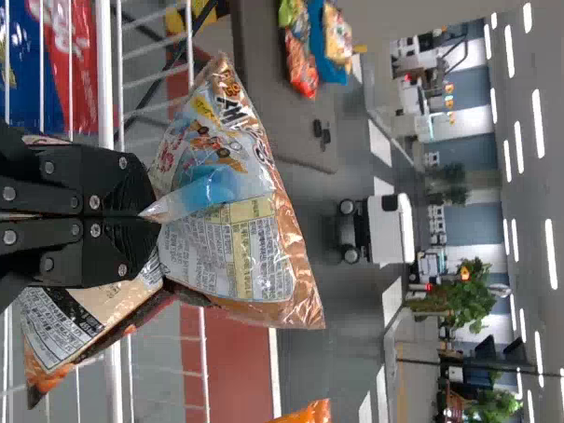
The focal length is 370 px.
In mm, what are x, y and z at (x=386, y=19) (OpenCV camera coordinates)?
(476, -881, 1670)

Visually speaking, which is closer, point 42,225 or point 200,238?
point 42,225

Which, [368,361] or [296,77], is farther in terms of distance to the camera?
[368,361]

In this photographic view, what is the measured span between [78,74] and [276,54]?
849 mm

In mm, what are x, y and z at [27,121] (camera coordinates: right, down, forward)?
(-211, -75, 301)

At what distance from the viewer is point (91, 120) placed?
331 mm

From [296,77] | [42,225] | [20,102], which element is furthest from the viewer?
[296,77]

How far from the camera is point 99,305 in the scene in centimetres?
13.9

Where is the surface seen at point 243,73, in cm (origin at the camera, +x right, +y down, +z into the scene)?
(-9.7, -35.1, 93.0)

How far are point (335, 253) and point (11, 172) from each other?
366.8 cm

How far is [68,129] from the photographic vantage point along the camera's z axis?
321mm

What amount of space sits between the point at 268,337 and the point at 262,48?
78.91 inches

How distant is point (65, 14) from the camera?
1.037ft

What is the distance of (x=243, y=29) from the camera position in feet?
3.069

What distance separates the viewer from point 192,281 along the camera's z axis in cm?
15.4

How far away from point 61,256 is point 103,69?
278mm

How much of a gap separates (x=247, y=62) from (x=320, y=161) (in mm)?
523

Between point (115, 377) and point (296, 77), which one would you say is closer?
point (115, 377)

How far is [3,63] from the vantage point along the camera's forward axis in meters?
0.292

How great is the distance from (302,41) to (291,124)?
286 millimetres

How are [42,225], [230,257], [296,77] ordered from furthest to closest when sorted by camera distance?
1. [296,77]
2. [230,257]
3. [42,225]

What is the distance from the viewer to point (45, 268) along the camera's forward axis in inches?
4.15

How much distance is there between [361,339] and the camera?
413.9 cm
